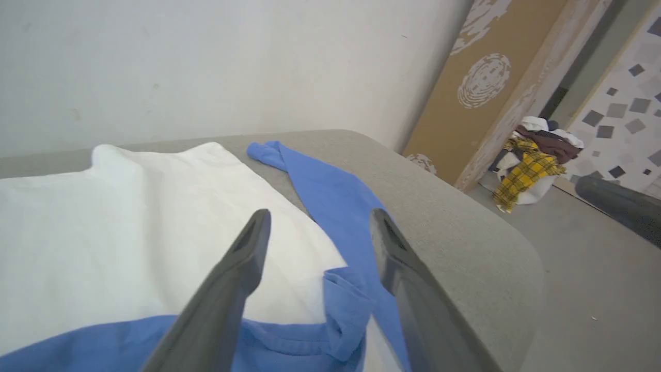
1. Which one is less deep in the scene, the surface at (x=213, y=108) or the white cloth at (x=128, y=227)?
white cloth at (x=128, y=227)
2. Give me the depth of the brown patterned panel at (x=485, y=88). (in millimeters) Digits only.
778
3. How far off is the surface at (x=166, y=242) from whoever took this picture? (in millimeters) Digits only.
212
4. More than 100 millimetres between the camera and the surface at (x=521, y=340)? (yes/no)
Yes.
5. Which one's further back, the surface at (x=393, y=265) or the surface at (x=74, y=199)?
surface at (x=74, y=199)
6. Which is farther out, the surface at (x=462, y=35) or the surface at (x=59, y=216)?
surface at (x=462, y=35)
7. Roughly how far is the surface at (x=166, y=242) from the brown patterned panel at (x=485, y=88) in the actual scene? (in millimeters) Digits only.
908
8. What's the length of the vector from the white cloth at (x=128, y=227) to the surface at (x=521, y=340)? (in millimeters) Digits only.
374
